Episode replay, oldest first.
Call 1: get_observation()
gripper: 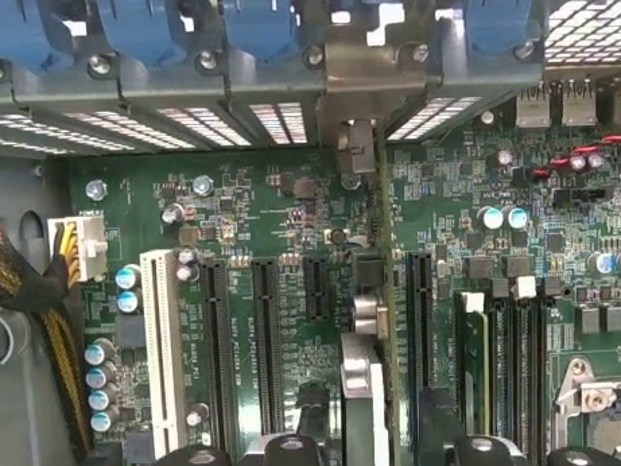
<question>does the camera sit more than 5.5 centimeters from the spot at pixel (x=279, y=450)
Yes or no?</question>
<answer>yes</answer>
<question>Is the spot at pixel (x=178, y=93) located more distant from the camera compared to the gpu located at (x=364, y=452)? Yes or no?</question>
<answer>no</answer>
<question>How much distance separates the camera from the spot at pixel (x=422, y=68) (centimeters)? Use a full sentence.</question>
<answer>From the lens, the spot at pixel (x=422, y=68) is about 10.2 centimeters away.</answer>
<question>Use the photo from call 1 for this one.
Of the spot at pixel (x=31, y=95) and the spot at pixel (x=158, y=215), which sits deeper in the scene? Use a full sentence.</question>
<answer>From the camera's viewpoint, the farther of the spot at pixel (x=31, y=95) and the spot at pixel (x=158, y=215) is the spot at pixel (x=158, y=215).</answer>
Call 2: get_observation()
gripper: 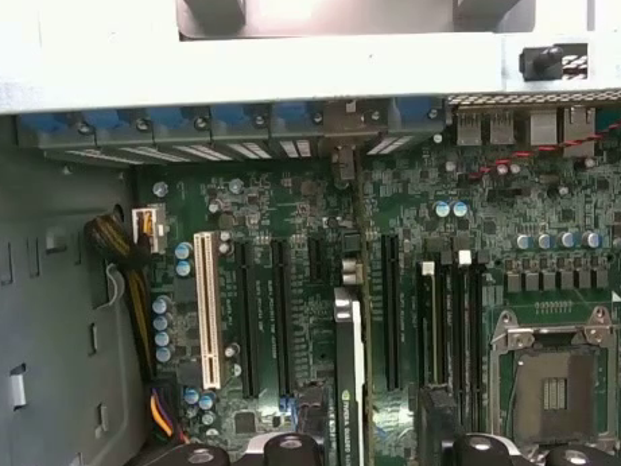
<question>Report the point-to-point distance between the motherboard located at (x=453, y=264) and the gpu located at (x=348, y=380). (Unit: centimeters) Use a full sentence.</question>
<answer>The distance separating the motherboard located at (x=453, y=264) and the gpu located at (x=348, y=380) is roughly 9.7 centimeters.</answer>
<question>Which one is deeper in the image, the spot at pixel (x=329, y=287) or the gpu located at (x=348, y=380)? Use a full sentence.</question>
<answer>Checking the gpu located at (x=348, y=380) against the spot at pixel (x=329, y=287), the farther from the camera turns out to be the spot at pixel (x=329, y=287).</answer>
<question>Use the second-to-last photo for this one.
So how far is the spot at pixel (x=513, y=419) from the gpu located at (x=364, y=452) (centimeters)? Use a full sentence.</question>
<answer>The distance separating the spot at pixel (x=513, y=419) and the gpu located at (x=364, y=452) is roughly 9.8 centimeters.</answer>
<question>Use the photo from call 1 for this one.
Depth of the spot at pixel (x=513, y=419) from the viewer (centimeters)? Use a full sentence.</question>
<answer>Measured from the camera, the spot at pixel (x=513, y=419) is 21.3 centimeters away.</answer>
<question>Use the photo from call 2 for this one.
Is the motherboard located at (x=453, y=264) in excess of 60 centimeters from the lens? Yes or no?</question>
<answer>no</answer>
